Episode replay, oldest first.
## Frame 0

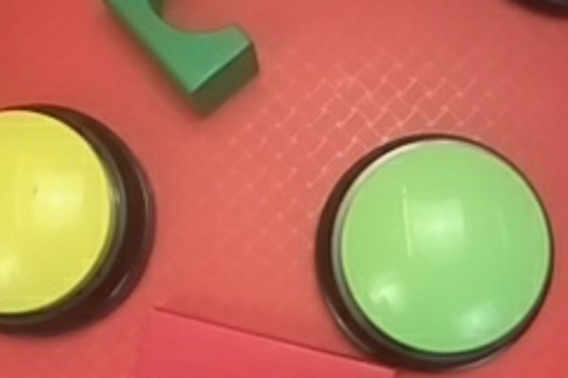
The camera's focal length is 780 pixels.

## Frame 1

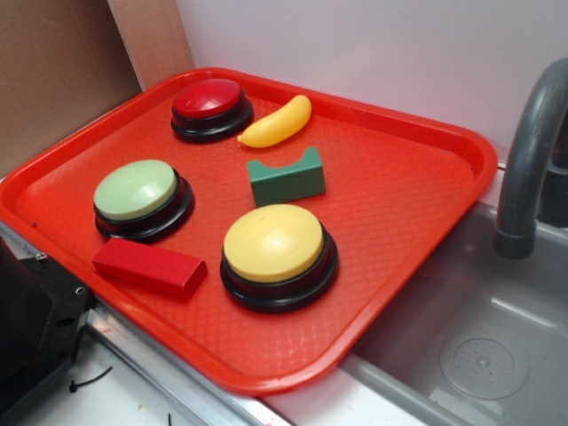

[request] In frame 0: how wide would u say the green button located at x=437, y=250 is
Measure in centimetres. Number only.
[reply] 7.5
